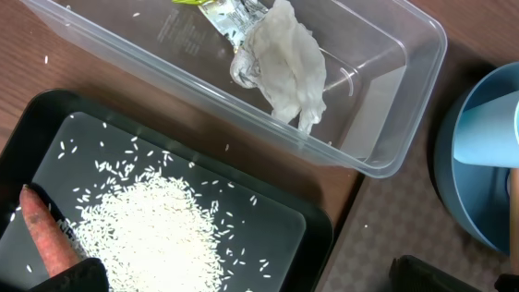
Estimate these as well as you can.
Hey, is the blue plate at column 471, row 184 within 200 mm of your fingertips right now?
no
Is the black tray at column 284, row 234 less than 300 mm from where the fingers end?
yes
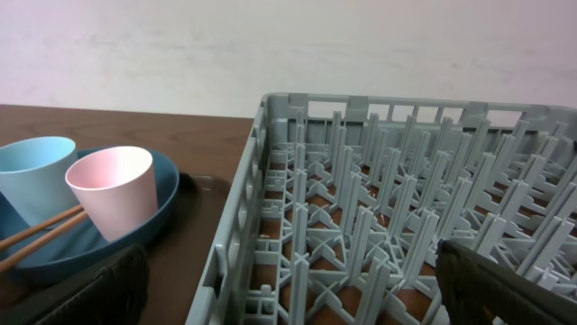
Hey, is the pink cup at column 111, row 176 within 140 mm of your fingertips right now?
no
